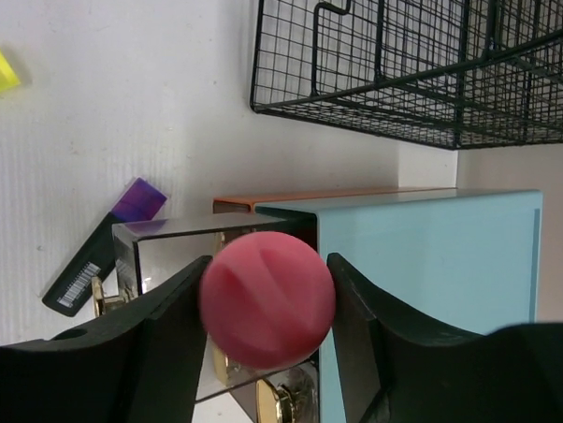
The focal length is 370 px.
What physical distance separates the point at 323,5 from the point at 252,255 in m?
0.31

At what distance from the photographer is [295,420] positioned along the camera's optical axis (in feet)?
0.70

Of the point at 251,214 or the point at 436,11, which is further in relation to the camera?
the point at 436,11

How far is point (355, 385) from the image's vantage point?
95 mm

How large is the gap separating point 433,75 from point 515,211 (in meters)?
0.17

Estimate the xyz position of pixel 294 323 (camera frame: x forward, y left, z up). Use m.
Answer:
(0.113, -0.004, -0.034)

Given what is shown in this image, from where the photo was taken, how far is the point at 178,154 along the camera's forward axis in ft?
0.95

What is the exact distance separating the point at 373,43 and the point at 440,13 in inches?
4.77

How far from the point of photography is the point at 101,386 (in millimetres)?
60

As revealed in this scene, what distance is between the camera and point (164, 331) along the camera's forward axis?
9.0 cm

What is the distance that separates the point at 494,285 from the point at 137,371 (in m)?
0.28

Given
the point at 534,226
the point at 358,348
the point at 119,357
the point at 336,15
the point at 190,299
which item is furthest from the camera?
the point at 336,15

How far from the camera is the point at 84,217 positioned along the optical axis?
257 millimetres

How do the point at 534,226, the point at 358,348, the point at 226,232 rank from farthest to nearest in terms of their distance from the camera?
the point at 534,226
the point at 226,232
the point at 358,348

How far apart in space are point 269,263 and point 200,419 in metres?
0.26

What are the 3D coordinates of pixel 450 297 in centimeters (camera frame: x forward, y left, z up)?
(24.4, -11.3, -5.7)

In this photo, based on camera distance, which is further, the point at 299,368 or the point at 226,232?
the point at 299,368

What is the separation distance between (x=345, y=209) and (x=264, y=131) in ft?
0.53

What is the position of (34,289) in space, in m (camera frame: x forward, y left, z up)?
(0.244, 0.165, -0.052)

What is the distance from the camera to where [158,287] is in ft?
0.35

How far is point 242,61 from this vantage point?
0.31m

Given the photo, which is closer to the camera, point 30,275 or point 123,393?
point 123,393

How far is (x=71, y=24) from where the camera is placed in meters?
0.25
